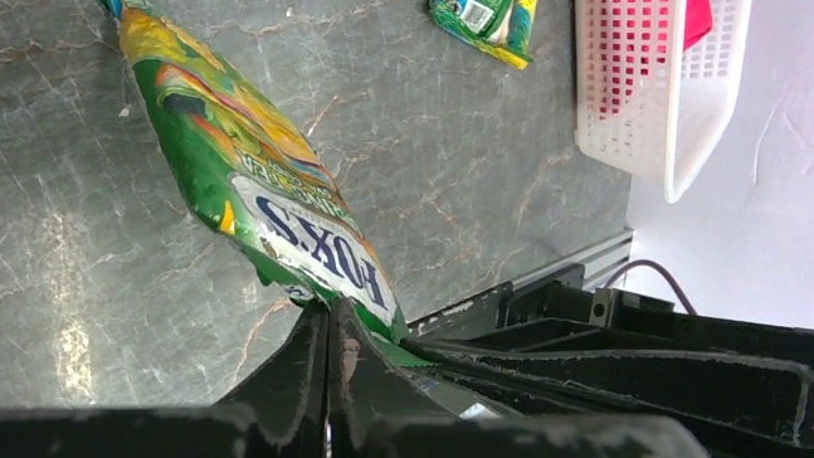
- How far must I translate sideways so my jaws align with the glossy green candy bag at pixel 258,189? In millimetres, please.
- 21 mm to the left
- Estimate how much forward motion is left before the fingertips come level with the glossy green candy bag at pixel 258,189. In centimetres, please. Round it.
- 3 cm
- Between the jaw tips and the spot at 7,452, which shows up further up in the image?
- the jaw tips
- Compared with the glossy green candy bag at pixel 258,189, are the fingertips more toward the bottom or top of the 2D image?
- bottom
